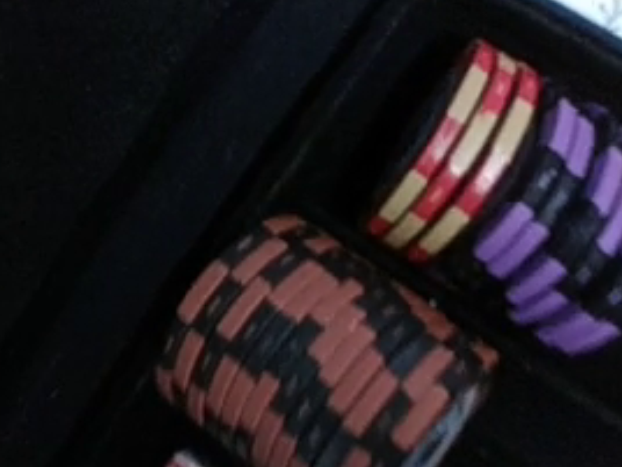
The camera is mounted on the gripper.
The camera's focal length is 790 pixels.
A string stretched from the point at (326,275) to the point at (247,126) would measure 30mm.
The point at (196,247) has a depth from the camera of 132mm.
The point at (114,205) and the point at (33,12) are 35mm apart.
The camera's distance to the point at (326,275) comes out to 121mm.
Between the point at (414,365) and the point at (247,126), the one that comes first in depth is the point at (414,365).
